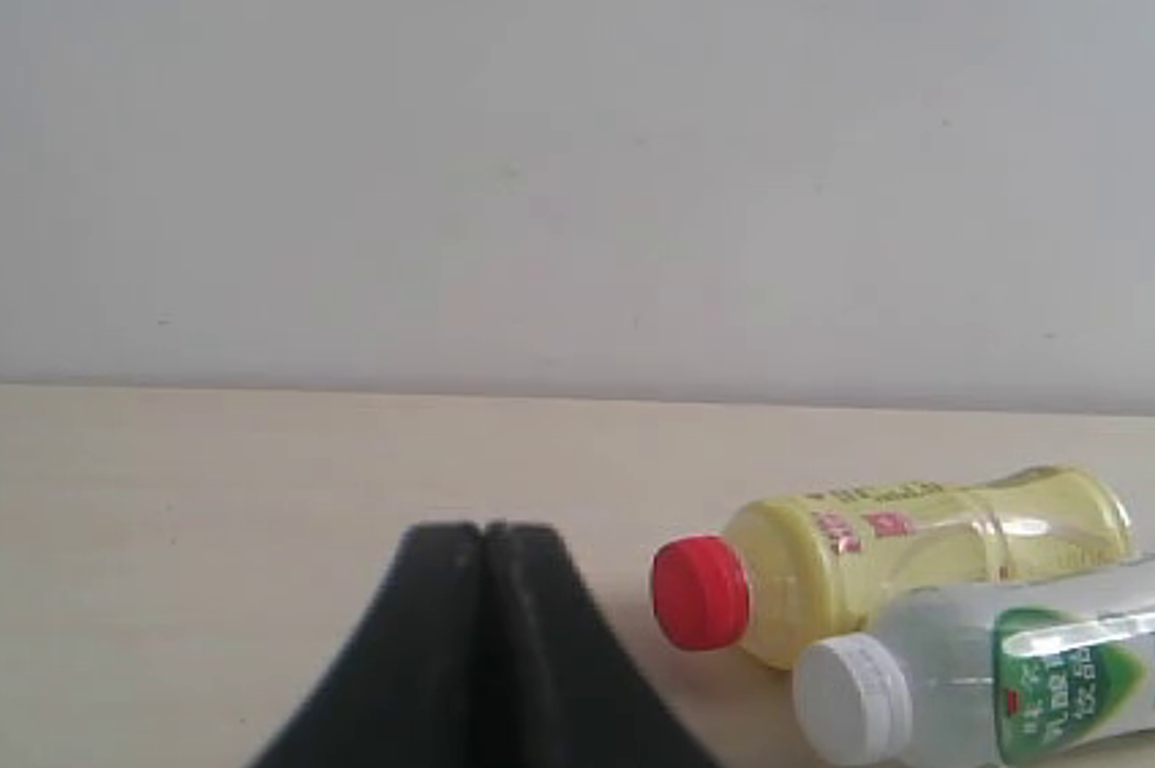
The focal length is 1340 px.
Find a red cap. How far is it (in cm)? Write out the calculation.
Position in the image: (698, 592)
Opposite edges: (700, 537), (700, 649)
Size in pixels = 649 − 537 = 112 px
Real size ≈ 4.0 cm
Distance from the camera = focal length × real size / size in pixels = 1340 × 4.0 / 112 = 47.9 cm
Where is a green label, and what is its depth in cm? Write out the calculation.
Position in the image: (1063, 682)
Opposite edges: (1065, 617), (1071, 742)
Size in pixels = √((1071 − 1065)² + (742 − 617)²) = 125 px
Real size ≈ 4.1 cm
Distance from the camera = focal length × real size / size in pixels = 1340 × 4.1 / 125 = 44.0 cm
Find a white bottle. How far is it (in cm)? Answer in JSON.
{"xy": [971, 682], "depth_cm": 43.6}
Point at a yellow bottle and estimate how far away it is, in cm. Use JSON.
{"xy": [796, 573], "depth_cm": 48.9}
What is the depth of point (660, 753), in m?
0.080
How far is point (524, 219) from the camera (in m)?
0.706
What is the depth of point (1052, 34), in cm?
71.3
